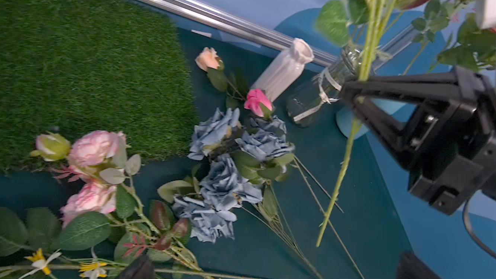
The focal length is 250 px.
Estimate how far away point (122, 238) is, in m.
0.311
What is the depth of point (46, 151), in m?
0.276
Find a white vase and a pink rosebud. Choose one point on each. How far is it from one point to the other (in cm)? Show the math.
White vase: pixel (285, 67), depth ≈ 47.7 cm
Pink rosebud: pixel (95, 197), depth ≈ 28.2 cm
Difference in the image plane ≈ 28.1 cm
Depth difference = 47.7 - 28.2 = 19.5 cm
Total distance = sqrt(difference in the image plane^2 + depth difference^2) = sqrt(28.1^2 + 19.5^2) = 34.2 cm
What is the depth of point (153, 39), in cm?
46.9
